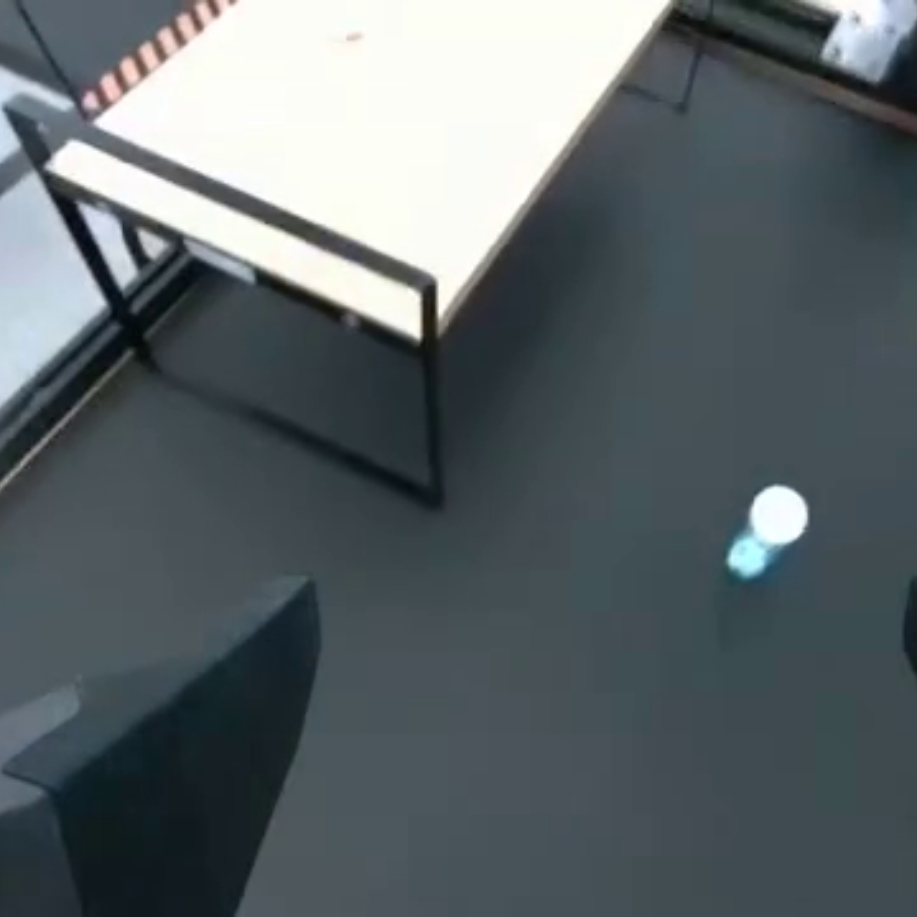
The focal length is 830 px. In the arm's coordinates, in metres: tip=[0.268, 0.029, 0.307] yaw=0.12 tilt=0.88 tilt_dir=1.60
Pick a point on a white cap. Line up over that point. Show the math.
White cap: at (775, 508)
Where the gripper would land: (483, 848)
Gap right in the image: about 0.135 m
Gap up in the image: about 0.149 m
Image right, in the arm's axes = (cos(yaw), sin(yaw)) = (cos(0.12), sin(0.12)) = (0.993, 0.120)
Image up, in the arm's axes = (-sin(yaw), cos(yaw)) = (-0.120, 0.993)
Move = gap right * image right + gap up * image up = 0.135 * (0.993, 0.120) + 0.149 * (-0.120, 0.993) = (0.116, 0.164) m
Goal = tip + move = (0.268, 0.029) + (0.116, 0.164) = (0.384, 0.193) m
Distance to move = sqrt(0.116^2 + 0.164^2) = 0.201 m
Lined up already (within 0.02 m)? 0.201 >= 0.02, so no
